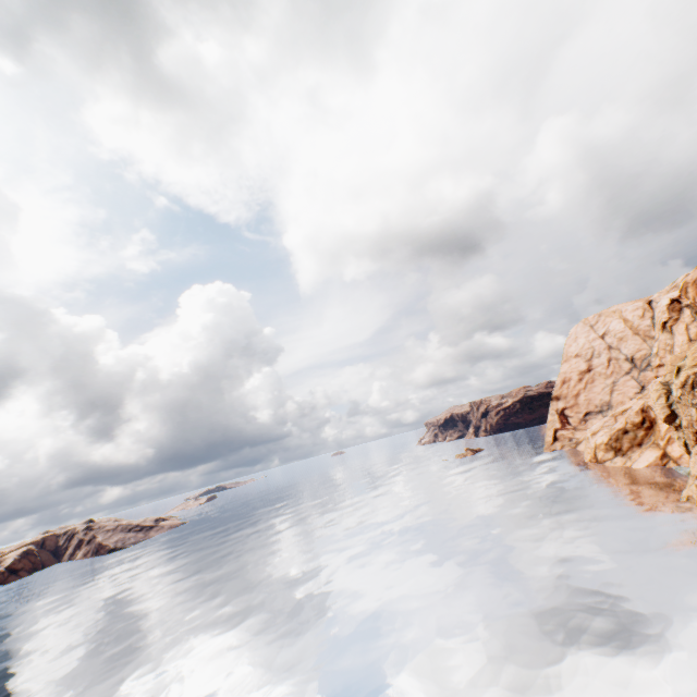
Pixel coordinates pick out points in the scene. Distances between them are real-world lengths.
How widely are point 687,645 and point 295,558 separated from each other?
145ft

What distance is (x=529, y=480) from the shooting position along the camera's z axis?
58.2 metres

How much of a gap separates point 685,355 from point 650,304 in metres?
40.2

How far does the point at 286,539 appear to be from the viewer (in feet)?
207

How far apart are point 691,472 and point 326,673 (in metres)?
39.0

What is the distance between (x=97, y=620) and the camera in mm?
47250

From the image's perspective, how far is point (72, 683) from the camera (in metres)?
31.8

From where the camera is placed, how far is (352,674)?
22.8 m

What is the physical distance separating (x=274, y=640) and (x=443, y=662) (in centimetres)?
1548

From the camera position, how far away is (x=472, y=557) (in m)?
35.3

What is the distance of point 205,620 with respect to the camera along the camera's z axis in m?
37.8

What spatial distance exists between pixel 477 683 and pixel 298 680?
1208cm

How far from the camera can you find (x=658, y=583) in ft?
77.4

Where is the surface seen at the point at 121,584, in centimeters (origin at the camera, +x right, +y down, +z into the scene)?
(-4139, 4298, 6353)

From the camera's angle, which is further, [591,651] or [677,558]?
[677,558]

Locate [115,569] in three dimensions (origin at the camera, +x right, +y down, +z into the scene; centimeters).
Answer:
(-5250, 4979, 7869)

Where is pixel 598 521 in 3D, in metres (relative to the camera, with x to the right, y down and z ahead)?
(25.62, 17.69, 35.72)

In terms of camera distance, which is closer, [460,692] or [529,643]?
[460,692]

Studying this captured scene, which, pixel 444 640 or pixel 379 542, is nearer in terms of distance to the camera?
pixel 444 640

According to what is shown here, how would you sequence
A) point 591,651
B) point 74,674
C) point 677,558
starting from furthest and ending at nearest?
1. point 74,674
2. point 677,558
3. point 591,651

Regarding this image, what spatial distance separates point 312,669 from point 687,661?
2183cm

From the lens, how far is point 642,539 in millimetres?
29844

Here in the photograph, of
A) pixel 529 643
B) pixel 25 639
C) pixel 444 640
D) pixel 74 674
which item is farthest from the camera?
pixel 25 639
